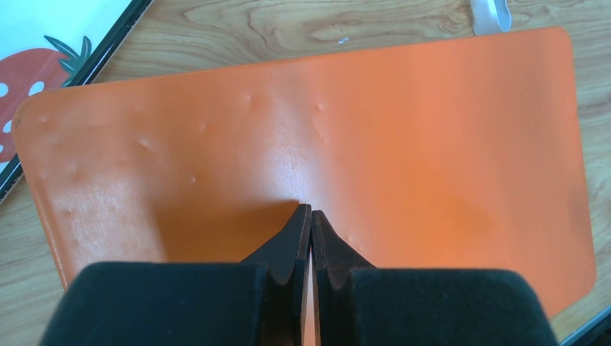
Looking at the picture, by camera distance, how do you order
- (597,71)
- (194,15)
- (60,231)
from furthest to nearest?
(597,71), (194,15), (60,231)

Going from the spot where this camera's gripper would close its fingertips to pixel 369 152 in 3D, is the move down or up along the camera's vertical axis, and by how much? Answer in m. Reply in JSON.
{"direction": "up", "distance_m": 0.032}

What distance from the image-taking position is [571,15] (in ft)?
1.142

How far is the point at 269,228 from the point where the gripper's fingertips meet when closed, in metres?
0.022

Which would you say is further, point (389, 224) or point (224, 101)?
point (389, 224)

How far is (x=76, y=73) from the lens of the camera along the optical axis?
163mm

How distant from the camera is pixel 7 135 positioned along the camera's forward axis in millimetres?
153

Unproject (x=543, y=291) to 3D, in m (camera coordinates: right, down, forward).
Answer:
(0.168, 0.084, 0.222)

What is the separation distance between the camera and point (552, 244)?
225 mm

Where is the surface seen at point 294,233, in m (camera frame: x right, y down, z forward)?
(-0.006, 0.019, 0.106)

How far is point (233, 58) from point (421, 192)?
0.480 ft

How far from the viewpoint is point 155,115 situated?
13.3cm

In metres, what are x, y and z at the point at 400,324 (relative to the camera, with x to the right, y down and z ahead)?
(0.009, 0.014, 0.030)

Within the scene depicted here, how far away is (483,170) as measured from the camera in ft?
0.682

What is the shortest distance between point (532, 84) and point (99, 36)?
0.281 meters

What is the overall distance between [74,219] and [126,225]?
0.73 inches

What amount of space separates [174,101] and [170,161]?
26 mm

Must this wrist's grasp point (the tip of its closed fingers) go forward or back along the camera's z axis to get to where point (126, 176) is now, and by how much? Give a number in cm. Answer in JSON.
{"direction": "back", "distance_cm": 1.9}

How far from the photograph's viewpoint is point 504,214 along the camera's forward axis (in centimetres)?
21.5

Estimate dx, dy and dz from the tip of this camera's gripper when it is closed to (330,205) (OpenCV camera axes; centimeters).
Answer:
(1.1, -0.3, 1.4)

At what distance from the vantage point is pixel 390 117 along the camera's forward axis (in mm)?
178

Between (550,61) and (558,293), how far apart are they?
171 mm

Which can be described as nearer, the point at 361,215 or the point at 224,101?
the point at 224,101

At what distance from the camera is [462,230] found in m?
0.201

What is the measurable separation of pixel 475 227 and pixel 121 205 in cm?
20.5

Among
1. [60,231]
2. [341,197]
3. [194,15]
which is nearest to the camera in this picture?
[60,231]
